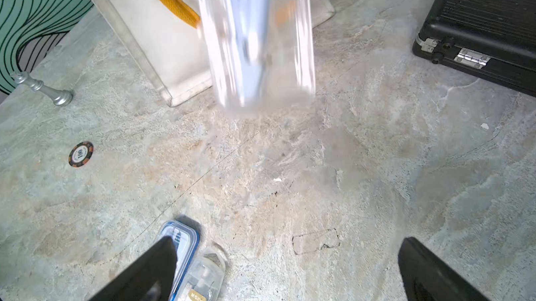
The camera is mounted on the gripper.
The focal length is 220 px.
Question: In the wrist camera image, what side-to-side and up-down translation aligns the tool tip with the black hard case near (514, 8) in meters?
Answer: right 0.279 m / up 0.083 m

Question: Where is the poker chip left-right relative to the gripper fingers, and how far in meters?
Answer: left 0.336 m

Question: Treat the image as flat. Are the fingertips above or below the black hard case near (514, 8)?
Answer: below

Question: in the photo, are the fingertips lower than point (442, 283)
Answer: no

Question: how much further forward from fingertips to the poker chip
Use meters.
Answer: 0.241 m

